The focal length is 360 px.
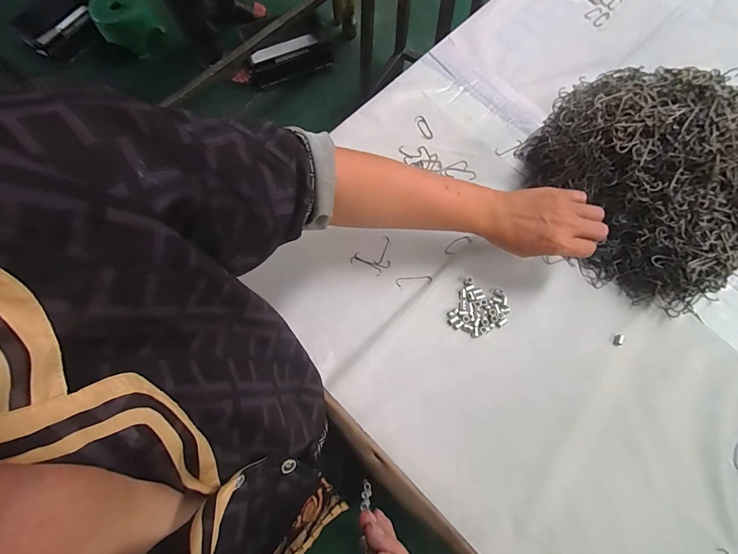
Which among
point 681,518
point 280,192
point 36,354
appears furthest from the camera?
point 681,518

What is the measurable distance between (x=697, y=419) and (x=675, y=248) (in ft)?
0.647

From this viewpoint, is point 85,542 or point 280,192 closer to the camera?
point 85,542

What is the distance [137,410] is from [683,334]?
56.1cm

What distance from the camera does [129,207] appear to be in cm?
17.6

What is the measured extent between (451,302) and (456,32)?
1.480 ft

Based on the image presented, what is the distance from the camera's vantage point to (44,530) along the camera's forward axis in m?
0.170

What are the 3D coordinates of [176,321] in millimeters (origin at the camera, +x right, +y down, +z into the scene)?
(-117, 27, 219)

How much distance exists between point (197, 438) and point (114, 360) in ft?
0.211

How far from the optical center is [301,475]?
1.063 ft

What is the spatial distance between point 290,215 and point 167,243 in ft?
0.367

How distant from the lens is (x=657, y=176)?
1.235ft

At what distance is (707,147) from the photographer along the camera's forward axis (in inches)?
13.88

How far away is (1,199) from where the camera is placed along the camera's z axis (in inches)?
5.36

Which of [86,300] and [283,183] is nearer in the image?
[86,300]

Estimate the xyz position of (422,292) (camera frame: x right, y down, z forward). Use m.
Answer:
(0.068, 0.020, 0.455)

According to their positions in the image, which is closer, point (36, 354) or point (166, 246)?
point (36, 354)

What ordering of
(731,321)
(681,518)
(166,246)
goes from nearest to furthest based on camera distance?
1. (166,246)
2. (681,518)
3. (731,321)

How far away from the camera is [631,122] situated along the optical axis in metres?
0.371

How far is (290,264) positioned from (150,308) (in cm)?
26.6

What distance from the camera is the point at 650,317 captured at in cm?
44.4

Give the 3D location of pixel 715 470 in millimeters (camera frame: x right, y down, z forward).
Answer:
(380, 213, 394)

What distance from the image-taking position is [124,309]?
0.180 meters
